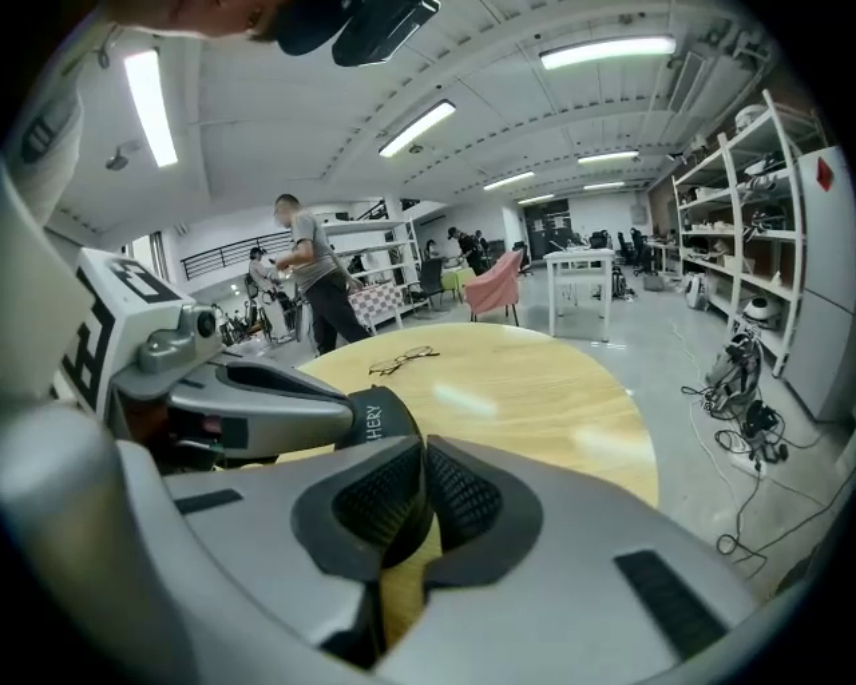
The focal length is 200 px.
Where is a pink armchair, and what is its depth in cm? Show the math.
Position in the image: (495, 289)
Edges: (467, 284), (517, 287)
Size in pixels = √((517 - 467)² + (287 - 284)²) = 50 px
True size ≈ 55.2 cm
Distance = focal length × true size / size in pixels = 200 × 55.2 / 50 = 220.8 cm
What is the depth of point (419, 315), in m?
3.826
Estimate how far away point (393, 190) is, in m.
3.847
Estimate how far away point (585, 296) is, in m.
2.773
